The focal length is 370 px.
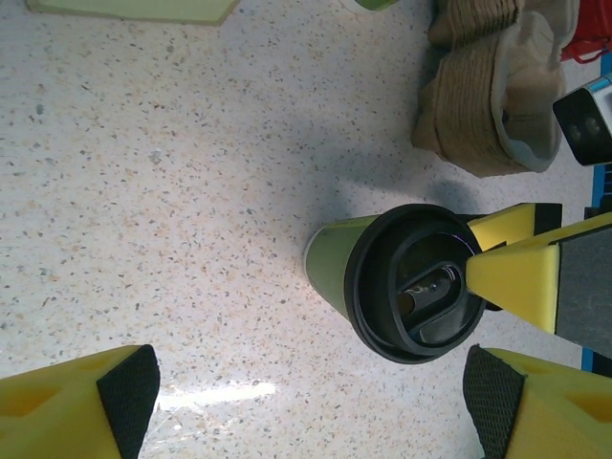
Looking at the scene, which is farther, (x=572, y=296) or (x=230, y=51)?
(x=230, y=51)

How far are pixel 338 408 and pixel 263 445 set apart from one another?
0.237 ft

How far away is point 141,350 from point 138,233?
0.532 feet

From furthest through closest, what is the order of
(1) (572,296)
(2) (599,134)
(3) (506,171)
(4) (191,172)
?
(3) (506,171) → (4) (191,172) → (2) (599,134) → (1) (572,296)

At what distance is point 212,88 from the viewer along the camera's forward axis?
0.835 ft

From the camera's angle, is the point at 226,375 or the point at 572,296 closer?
the point at 572,296

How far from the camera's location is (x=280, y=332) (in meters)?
0.287

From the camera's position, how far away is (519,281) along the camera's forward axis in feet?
0.490

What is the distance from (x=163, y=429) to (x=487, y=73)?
33.8cm

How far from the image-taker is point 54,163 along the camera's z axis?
207 millimetres

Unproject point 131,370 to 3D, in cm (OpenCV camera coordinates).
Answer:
(-3.8, 3.1, 8.0)

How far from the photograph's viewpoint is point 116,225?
0.224 meters

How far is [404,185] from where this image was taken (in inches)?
13.98

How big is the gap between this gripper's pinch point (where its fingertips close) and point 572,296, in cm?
11.0

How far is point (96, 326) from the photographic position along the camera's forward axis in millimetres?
220

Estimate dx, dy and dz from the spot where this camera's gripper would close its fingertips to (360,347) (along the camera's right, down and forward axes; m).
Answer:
(0.047, 0.071, 0.237)

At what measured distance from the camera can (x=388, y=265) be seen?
7.26 inches

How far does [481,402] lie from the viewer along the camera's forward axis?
8.5 cm

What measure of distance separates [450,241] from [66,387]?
189 mm

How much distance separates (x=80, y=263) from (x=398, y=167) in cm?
26.8

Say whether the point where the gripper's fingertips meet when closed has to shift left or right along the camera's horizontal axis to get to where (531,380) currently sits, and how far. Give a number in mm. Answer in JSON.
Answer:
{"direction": "right", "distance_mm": 42}

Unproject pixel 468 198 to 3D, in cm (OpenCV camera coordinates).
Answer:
(17.9, -3.4, 41.0)

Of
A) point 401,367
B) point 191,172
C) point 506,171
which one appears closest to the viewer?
point 191,172

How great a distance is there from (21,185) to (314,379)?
0.793 feet

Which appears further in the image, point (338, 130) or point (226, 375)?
point (338, 130)

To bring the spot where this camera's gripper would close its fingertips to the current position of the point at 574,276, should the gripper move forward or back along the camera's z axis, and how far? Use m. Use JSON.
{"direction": "forward", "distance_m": 0.045}

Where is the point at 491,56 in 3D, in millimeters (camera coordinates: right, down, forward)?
(138, -128, 275)
